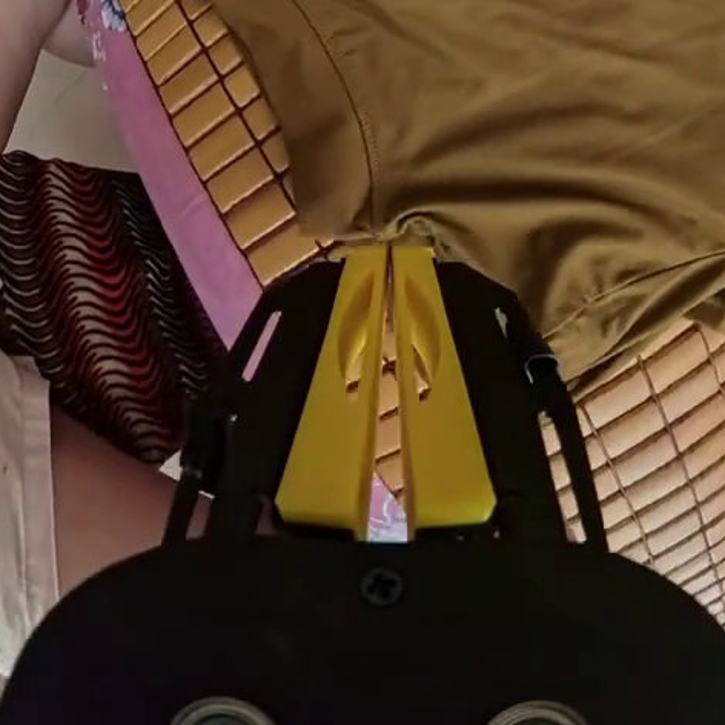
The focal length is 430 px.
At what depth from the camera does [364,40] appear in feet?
0.525

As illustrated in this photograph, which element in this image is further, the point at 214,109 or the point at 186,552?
the point at 214,109

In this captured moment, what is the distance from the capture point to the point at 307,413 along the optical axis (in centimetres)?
7.7

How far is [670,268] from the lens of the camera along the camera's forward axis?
6.21 inches

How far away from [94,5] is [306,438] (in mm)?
332

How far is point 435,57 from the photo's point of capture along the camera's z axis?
15.6cm

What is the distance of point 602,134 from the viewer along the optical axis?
0.149 metres

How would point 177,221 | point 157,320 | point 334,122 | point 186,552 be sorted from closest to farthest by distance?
point 186,552 < point 334,122 < point 177,221 < point 157,320

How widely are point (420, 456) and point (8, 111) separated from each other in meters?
0.408

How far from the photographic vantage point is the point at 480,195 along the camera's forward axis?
170mm

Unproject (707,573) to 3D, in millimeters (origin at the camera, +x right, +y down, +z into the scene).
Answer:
(224, 160, 223)

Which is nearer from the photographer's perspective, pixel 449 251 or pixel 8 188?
pixel 449 251

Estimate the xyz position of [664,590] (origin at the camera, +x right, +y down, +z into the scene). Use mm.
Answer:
(40, 34, 48)

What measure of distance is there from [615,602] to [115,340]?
1.294 feet

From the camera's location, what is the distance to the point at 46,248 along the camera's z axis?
0.982 ft

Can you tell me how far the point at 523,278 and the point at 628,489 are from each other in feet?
0.466

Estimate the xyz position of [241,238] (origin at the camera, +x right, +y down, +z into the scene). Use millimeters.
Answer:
(-63, -62, 211)

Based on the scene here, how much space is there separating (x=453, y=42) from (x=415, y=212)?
0.268 feet

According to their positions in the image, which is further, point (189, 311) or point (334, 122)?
point (189, 311)

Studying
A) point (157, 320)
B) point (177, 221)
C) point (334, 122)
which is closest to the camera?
point (334, 122)

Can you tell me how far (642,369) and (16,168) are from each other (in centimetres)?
47.2

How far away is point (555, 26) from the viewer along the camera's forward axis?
0.139 metres

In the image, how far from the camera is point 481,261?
180 millimetres
